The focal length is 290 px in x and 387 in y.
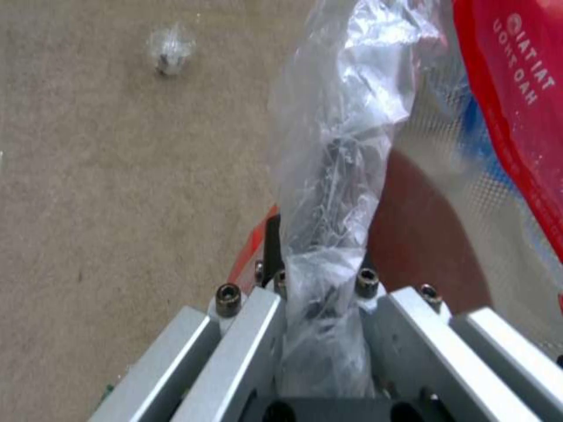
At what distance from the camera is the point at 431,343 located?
2.69 inches

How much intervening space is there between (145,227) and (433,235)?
0.424 m

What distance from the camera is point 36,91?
0.490m

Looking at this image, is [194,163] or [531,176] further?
[194,163]

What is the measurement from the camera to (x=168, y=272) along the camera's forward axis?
459 millimetres

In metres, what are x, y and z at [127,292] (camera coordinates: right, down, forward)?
(-0.229, 0.094, 0.429)

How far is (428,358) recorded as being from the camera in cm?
6.9

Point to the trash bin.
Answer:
(422, 235)

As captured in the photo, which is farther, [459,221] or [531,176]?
[459,221]

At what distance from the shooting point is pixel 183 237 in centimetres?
48.8

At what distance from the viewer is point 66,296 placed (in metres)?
0.401

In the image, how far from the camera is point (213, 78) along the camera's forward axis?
0.638m

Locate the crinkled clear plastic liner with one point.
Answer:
(334, 146)

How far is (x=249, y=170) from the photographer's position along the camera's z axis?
582 mm

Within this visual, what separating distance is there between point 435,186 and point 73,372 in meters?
0.454

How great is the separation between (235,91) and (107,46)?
0.261m

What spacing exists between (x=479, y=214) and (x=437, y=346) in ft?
0.533

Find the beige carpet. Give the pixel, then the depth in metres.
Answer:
(117, 205), 0.469 metres

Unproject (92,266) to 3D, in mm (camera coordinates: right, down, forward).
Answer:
(-280, 64, 425)

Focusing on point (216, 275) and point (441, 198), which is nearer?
point (441, 198)
